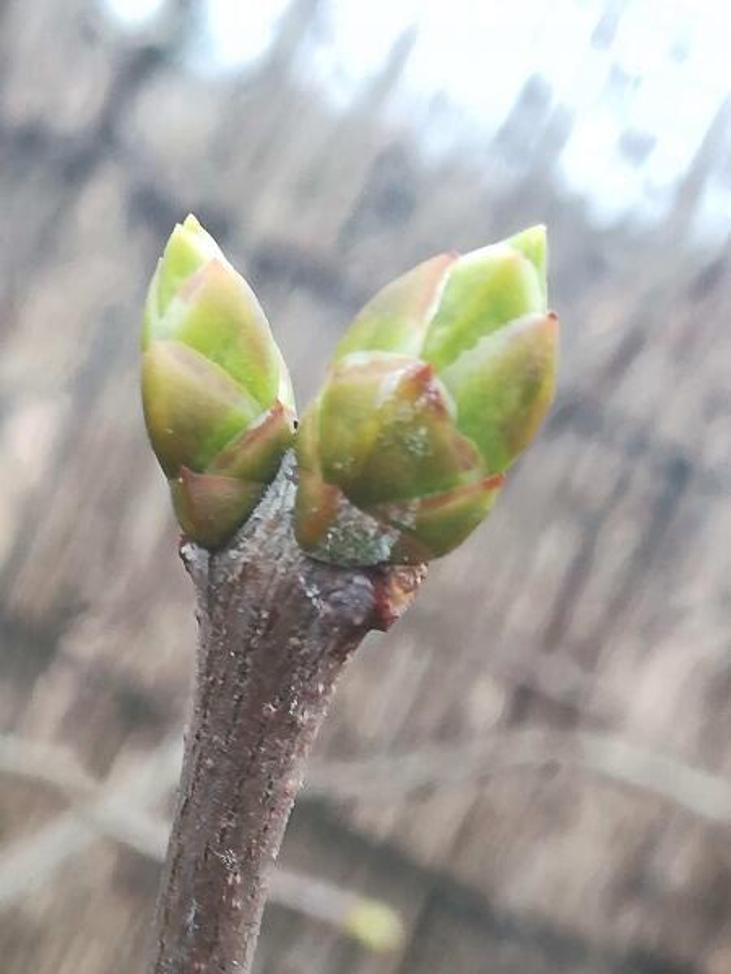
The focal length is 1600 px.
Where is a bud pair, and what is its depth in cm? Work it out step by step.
Location: (367, 409)
Opposite edges: (147, 413), (553, 387)
Size in the image = √((553 - 147)² + (413 - 387)²) = 407 px
True size ≈ 1.5 cm
Distance = focal length · true size / size in the image = 1600 · 1.5 / 407 = 5.9 cm
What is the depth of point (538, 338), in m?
0.056
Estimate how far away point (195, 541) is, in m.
0.062
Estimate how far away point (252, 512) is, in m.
0.061
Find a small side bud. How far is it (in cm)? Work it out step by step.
Location: (210, 385)
Opposite edges: (190, 216), (226, 538)
Size in the image = √((226 - 190)² + (538 - 216)²) = 324 px
True size ≈ 1.2 cm
Distance = focal length · true size / size in the image = 1600 · 1.2 / 324 = 5.9 cm
